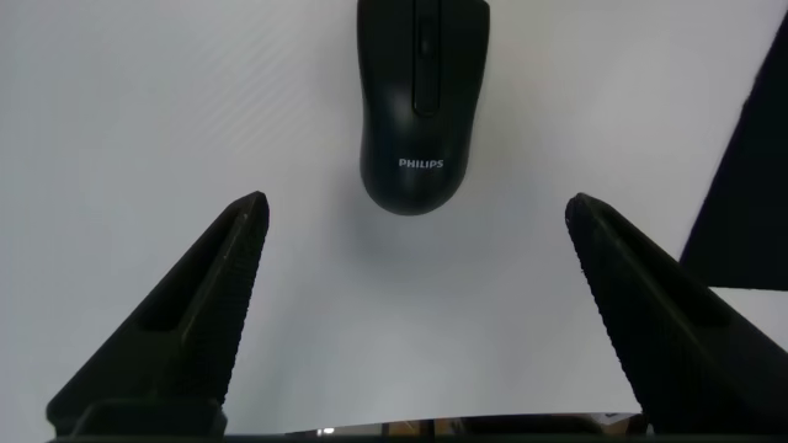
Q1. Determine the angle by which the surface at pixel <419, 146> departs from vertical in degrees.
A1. 82 deg.

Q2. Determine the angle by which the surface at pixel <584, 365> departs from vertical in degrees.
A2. 90 deg.

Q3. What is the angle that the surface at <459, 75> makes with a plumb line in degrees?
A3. 76 deg.

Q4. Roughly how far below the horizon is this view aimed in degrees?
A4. 68 deg.

